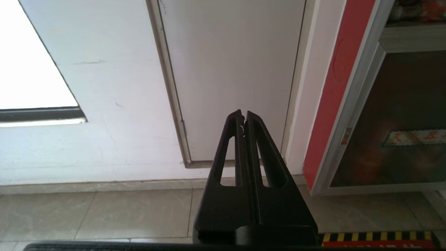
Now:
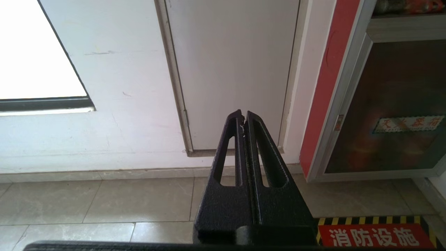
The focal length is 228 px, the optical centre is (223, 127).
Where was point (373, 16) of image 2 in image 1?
[387, 25]
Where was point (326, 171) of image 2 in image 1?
[331, 185]
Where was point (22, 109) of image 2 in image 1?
[9, 121]
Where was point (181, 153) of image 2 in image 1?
[178, 165]
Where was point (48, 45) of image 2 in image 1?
[35, 53]
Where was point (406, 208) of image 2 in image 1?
[416, 223]
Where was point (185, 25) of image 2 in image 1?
[181, 33]
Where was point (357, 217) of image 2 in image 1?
[364, 233]
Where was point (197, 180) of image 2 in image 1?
[195, 192]
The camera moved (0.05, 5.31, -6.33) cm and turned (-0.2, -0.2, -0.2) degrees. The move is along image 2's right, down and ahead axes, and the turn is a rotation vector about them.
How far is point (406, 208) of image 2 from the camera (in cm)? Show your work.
Match in image 1: (416, 223)
Lens distortion: small
With the camera's turn undone = (416, 223) rotated by (0.2, 0.2, 0.2) degrees = (417, 223)
Shift in y = 223 − 208 = 15 px
Pixels from centre = 223 − 127 = 96 px
Depth = (focal length × move down − pixels from centre × move ahead) / shift = (228 × 5.31 − 96 × (-6.33)) / 15 = (1210.68 − (-607.68)) / 15 = 1818.36 / 15 = 121.2 cm
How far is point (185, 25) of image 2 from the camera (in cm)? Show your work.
Match in image 1: (181, 33)
Lens distortion: small
With the camera's turn undone = (181, 33) rotated by (0.2, 0.2, 0.2) degrees = (182, 32)
Shift in y = 32 − 25 = 7 px, too small to triangulate
Depth ≈ 90.3 cm
